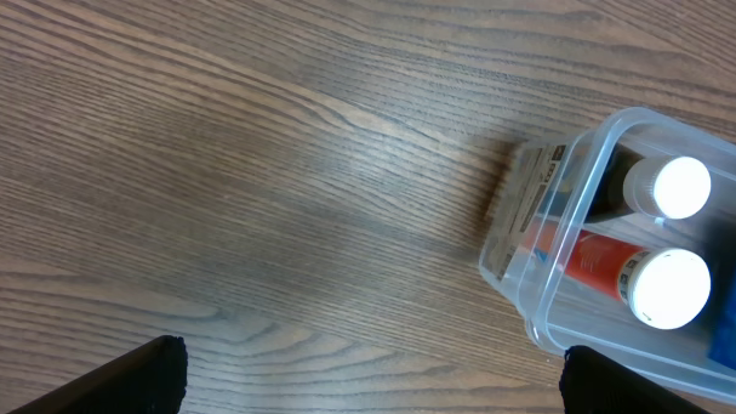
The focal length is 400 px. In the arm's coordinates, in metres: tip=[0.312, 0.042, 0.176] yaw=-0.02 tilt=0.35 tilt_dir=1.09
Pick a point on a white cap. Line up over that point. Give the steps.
White cap: at (668, 180)
Spot straight below the gripper: (328, 230)
Error right in the picture ≈ 0.150 m
Error up in the picture ≈ 0.040 m
Picture right, in the arm's axes = (cos(yaw), sin(yaw)) = (cos(-0.02), sin(-0.02)) = (1.000, -0.020)
Picture up, in the arm's axes = (-sin(yaw), cos(yaw)) = (0.020, 1.000)
Move = error right · picture right + error up · picture up = 0.150 · (1.000, -0.020) + 0.040 · (0.020, 1.000) = (0.151, 0.037) m
New position = tip + move = (0.312, 0.042) + (0.151, 0.037) = (0.463, 0.079) m
Distance to move = √(0.151² + 0.037²) = 0.155 m
Lined up already (within 0.02 m)? 0.155 ≥ 0.02, so no
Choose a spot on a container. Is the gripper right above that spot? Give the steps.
Container: at (571, 315)
Spot straight below the gripper: (328, 230)
Error right in the picture ≈ 0.194 m
Error up in the picture ≈ -0.072 m
Picture right, in the arm's axes = (cos(yaw), sin(yaw)) = (cos(-0.02), sin(-0.02)) = (1.000, -0.020)
Picture up, in the arm's axes = (-sin(yaw), cos(yaw)) = (0.020, 1.000)
Move = error right · picture right + error up · picture up = 0.194 · (1.000, -0.020) + (-0.072) · (0.020, 1.000) = (0.193, -0.076) m
New position = tip + move = (0.312, 0.042) + (0.193, -0.076) = (0.505, -0.034) m
Distance to move = √(0.193² + (-0.076)²) = 0.207 m
Lined up (within 0.02 m)? 0.207 ≥ 0.02, so no
